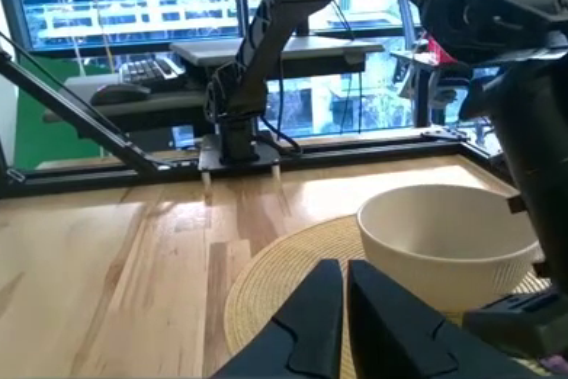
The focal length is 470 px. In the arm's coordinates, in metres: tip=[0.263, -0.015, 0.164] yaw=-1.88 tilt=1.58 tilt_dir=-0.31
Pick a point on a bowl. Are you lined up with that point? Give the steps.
Bowl: at (448, 241)
Where the gripper would land if it went straight down: below the image
Gap right in the image ≈ 0.109 m
Gap up in the image ≈ 0.289 m
Image right, in the arm's axes = (cos(yaw), sin(yaw)) = (cos(-1.88), sin(-1.88)) = (-0.304, -0.953)
Image up, in the arm's axes = (-sin(yaw), cos(yaw)) = (0.953, -0.304)
Move = gap right * image right + gap up * image up = 0.109 * (-0.304, -0.953) + 0.289 * (0.953, -0.304) = (0.242, -0.192) m
Target = tip + move = (0.263, -0.015) + (0.242, -0.192) = (0.505, -0.207) m
Distance to move = sqrt(0.242^2 + (-0.192)^2) = 0.309 m
Lined up (within 0.02 m)? 0.309 >= 0.02, so no
